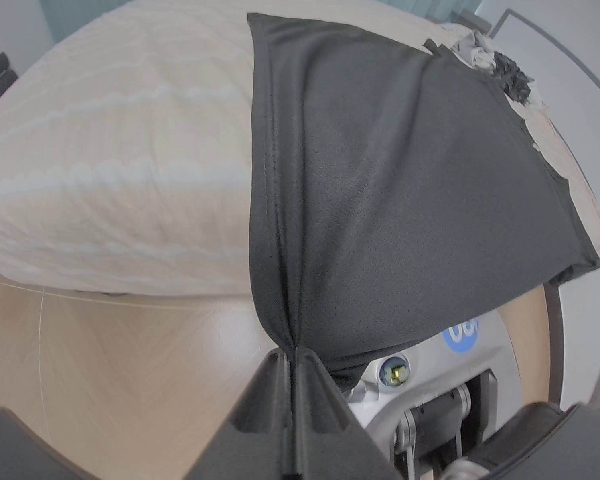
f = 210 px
[INFO] the surface at (245,106) depth (centimeters): 13.6
[INFO] distance between the surface at (174,310) and the surface at (125,334) (centimeters): 18.6
[INFO] the surface at (157,414) distance from lens (centimeters): 36.7
[INFO] measured depth of the surface at (114,154) (centimeters): 10.5
[INFO] the surface at (139,311) distance to camera (centimeters): 49.2
[INFO] depth of the surface at (125,334) (centimeters): 46.3
[INFO] the surface at (233,212) or the surface at (174,310) in front: surface at (233,212)
